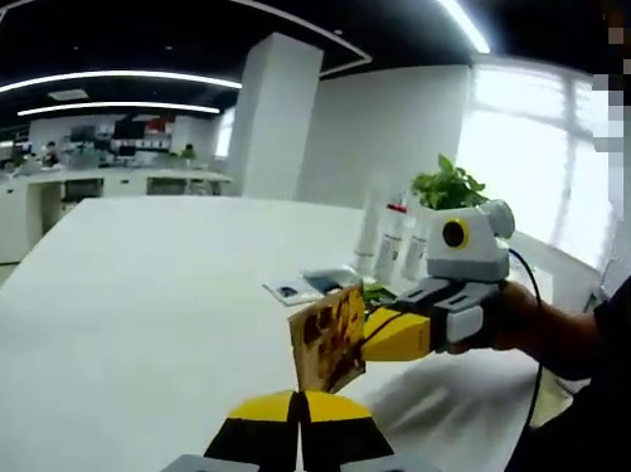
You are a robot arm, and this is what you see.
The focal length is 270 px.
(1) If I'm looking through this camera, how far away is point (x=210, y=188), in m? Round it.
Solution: 3.0 meters
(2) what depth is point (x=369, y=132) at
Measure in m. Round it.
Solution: 3.3 meters
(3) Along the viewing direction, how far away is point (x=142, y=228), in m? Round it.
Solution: 0.5 meters
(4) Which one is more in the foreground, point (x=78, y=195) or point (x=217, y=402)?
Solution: point (x=217, y=402)
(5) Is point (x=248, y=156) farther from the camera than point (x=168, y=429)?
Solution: yes
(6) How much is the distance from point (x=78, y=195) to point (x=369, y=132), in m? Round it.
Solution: 3.6 meters
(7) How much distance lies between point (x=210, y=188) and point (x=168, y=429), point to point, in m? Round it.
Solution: 3.2 meters
